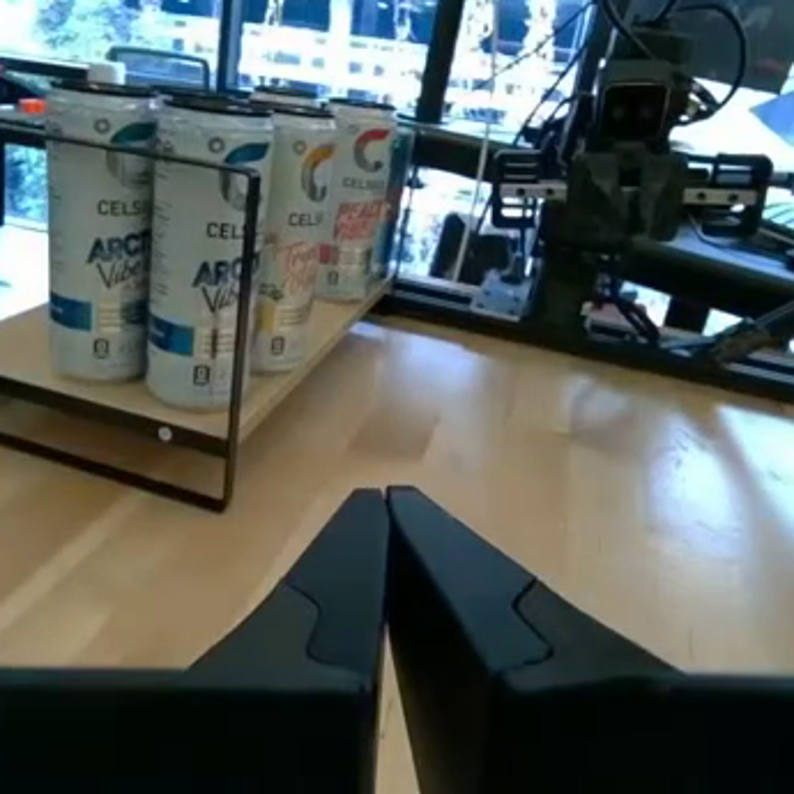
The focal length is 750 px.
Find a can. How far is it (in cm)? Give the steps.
Pixel: (298, 217)
Endpoints: (287, 368), (303, 109)
Size in the image = √((303 − 287)² + (368 − 109)²) = 259 px
True size ≈ 15.2 cm
Depth = focal length × true size ÷ size in the image = 750 × 15.2 ÷ 259 = 44.0 cm
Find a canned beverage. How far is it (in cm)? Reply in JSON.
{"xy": [100, 226], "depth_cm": 37.6}
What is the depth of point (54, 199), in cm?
38.2
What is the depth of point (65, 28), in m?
2.442
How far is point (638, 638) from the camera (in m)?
0.346
